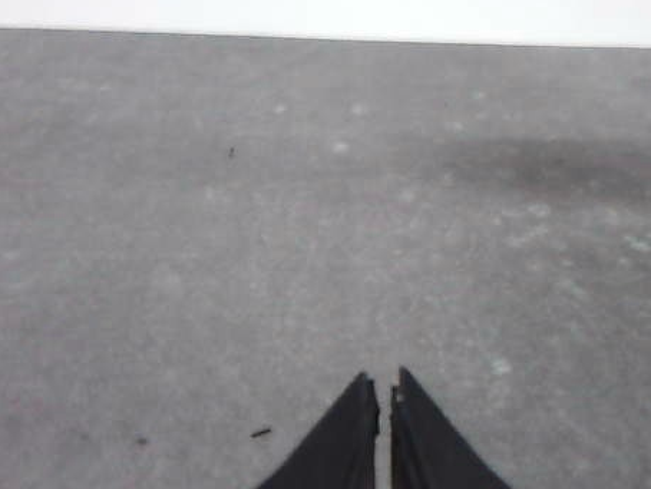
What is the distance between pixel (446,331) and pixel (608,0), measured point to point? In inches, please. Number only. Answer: 21.0
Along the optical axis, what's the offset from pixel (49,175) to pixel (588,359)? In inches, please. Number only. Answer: -5.5
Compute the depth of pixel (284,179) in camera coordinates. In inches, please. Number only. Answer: 17.0
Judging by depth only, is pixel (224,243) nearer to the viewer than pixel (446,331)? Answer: No.
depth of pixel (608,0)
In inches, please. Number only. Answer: 26.5
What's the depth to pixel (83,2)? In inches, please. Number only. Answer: 26.8
